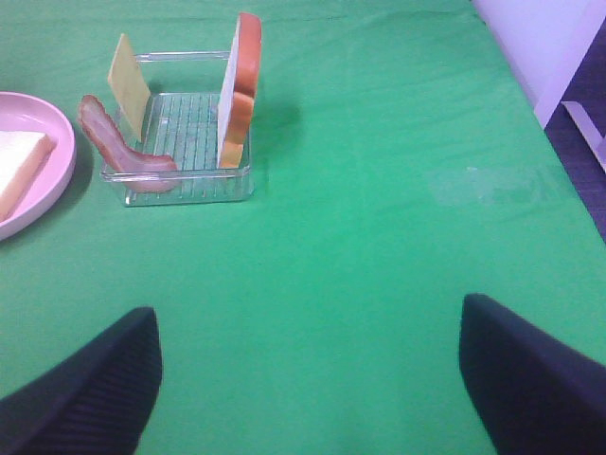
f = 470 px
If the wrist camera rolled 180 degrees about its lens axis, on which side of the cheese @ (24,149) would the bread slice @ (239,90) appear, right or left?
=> left
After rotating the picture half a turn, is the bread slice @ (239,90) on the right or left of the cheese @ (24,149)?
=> left
